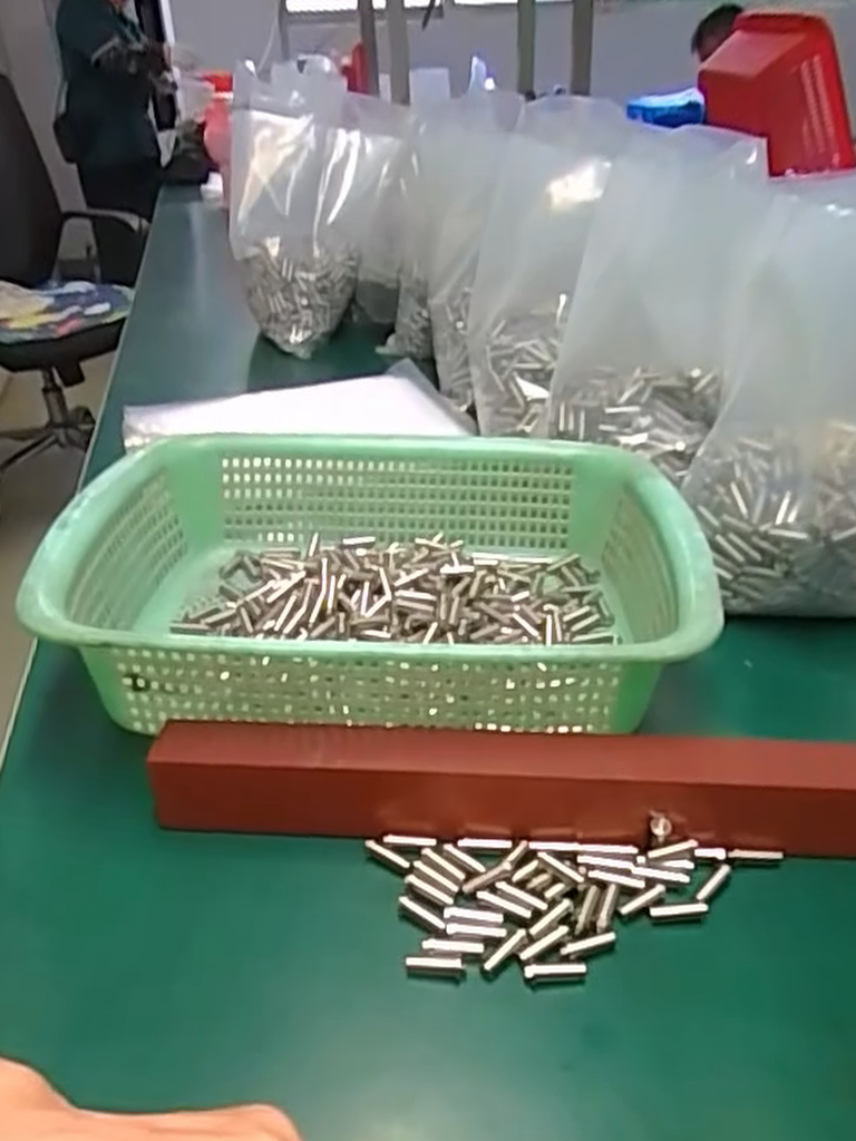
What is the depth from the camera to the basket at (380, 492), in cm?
45.1
